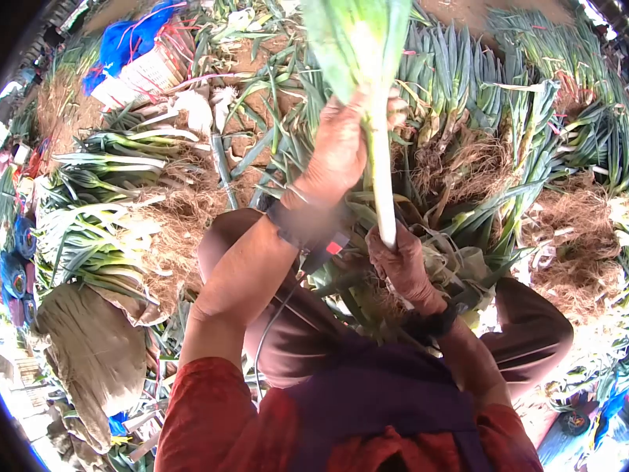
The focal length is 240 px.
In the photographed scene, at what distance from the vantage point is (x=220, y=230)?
33.8cm

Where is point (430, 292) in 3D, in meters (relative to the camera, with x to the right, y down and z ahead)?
(0.167, 0.082, 0.314)

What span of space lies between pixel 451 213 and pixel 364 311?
0.367 metres

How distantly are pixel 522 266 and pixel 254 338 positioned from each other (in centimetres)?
101.5

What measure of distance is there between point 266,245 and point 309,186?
0.262 feet

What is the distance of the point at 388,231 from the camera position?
0.323 meters

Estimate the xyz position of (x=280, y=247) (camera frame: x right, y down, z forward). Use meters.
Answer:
(-0.037, 0.013, 0.264)

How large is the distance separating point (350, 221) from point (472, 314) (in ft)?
1.318

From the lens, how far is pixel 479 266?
1.690 feet

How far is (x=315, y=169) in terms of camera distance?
0.829 ft

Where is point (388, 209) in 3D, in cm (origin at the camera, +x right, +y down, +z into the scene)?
(9.7, -3.5, 30.8)

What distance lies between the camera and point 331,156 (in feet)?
0.808

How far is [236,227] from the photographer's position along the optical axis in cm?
33.4

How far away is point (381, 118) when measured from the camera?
252mm

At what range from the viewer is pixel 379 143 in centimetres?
26.7

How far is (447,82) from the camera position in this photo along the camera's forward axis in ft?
2.067
